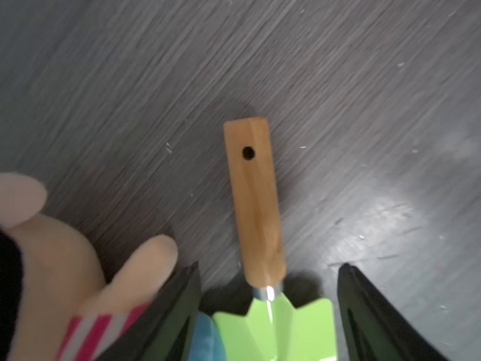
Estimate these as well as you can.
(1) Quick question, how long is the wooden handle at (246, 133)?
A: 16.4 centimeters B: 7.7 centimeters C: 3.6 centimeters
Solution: B
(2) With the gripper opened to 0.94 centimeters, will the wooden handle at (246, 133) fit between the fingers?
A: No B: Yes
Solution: A
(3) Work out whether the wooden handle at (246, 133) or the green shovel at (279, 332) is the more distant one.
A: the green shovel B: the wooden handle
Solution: A
